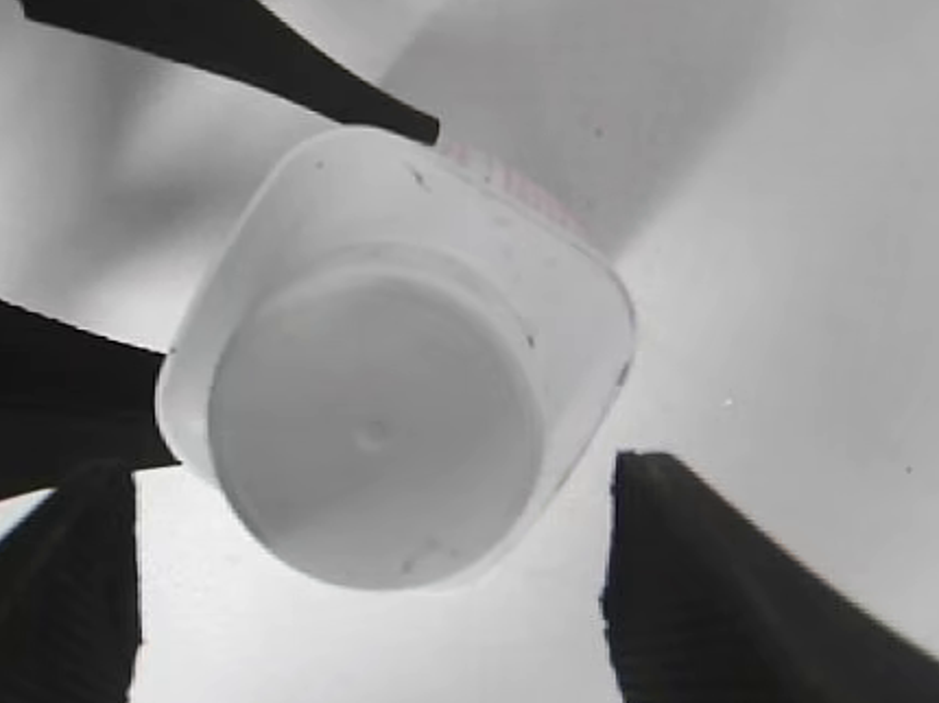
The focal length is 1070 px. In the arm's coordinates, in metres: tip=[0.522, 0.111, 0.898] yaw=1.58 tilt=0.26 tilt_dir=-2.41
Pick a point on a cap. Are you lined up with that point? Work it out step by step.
Cap: pixel (376, 424)
Spot straight below the gripper: (376, 532)
Offset right in the image ≈ 0.000 m
Offset up in the image ≈ 0.012 m
Image right, in the arm's axes = (cos(yaw), sin(yaw)) = (cos(1.58), sin(1.58)) = (-0.009, 1.000)
Image up, in the arm's axes = (-sin(yaw), cos(yaw)) = (-1.000, -0.009)
Move = offset right × image right + offset up × image up = 0.000 × (-0.009, 1.000) + 0.012 × (-1.000, -0.009) = (-0.012, 0.000) m
New position = tip + move = (0.522, 0.111) + (-0.012, 0.000) = (0.510, 0.111) m
Length of the move = √((-0.012)² + 0.000²) = 0.012 m
Lined up (within 0.02 m)? 0.012 < 0.02, so yes
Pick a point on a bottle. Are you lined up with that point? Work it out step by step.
Bottle: pixel (555, 295)
Spot straight below the gripper: (376, 532)
Offset right in the image ≈ 0.020 m
Offset up in the image ≈ 0.022 m
Image right, in the arm's axes = (cos(yaw), sin(yaw)) = (cos(1.58), sin(1.58)) = (-0.009, 1.000)
Image up, in the arm's axes = (-sin(yaw), cos(yaw)) = (-1.000, -0.009)
Move = offset right × image right + offset up × image up = 0.020 × (-0.009, 1.000) + 0.022 × (-1.000, -0.009) = (-0.022, 0.020) m
New position = tip + move = (0.522, 0.111) + (-0.022, 0.020) = (0.500, 0.131) m
Length of the move = √((-0.022)² + 0.020²) = 0.030 m
Lined up (within 0.02 m)? 0.030 ≥ 0.02, so no
